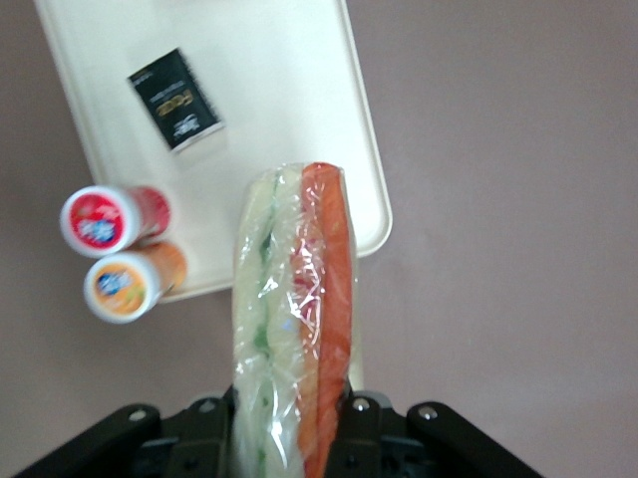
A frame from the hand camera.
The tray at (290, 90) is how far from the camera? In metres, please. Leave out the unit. 0.358
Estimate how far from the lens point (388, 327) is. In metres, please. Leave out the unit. 0.395
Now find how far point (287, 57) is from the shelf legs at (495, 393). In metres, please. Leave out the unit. no shelf legs visible
